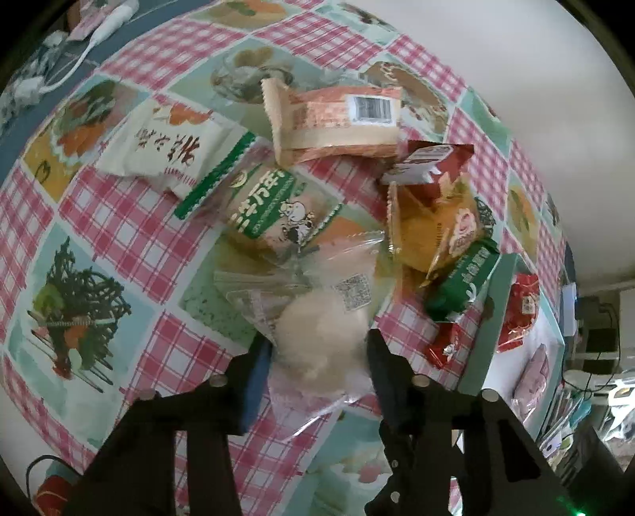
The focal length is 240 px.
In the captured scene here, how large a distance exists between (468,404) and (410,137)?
22.5 cm

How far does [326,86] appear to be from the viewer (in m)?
0.16

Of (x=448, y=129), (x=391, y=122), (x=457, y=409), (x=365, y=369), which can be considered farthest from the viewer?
(x=448, y=129)

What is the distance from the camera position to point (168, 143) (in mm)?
111

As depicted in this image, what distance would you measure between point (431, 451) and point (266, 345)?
8.1cm

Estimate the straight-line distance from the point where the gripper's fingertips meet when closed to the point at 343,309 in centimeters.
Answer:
2.8

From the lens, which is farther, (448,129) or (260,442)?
(448,129)

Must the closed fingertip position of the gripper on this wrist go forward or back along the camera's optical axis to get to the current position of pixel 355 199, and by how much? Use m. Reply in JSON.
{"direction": "forward", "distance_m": 0.037}

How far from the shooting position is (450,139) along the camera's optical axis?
8.64 inches

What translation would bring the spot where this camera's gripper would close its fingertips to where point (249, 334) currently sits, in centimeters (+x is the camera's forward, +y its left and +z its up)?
(0.4, 3.8, -0.1)

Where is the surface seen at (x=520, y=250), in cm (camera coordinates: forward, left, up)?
(24.5, -27.6, 3.1)

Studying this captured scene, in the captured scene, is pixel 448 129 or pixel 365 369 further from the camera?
pixel 448 129

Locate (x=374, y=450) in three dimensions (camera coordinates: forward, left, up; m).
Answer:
(0.148, -0.045, -0.137)

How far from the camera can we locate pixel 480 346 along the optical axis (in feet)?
0.59

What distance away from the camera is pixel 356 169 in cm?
17.1

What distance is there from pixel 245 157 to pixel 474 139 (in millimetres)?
295

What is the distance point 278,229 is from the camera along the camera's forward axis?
12.0cm

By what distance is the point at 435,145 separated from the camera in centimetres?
16.3

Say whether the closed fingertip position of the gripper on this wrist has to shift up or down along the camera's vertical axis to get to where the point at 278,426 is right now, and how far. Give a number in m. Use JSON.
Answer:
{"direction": "down", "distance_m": 0.061}

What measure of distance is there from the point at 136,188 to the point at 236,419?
147 millimetres

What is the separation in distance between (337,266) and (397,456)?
0.12 metres

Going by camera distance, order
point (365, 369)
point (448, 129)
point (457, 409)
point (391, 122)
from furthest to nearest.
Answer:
point (448, 129) > point (391, 122) > point (365, 369) > point (457, 409)

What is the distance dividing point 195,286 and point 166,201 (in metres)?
0.06

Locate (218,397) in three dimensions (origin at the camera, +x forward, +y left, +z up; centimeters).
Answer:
(6.9, 3.3, -4.1)

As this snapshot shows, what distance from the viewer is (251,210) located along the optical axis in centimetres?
11.6

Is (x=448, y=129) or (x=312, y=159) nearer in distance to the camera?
(x=312, y=159)

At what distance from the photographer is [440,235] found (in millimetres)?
134
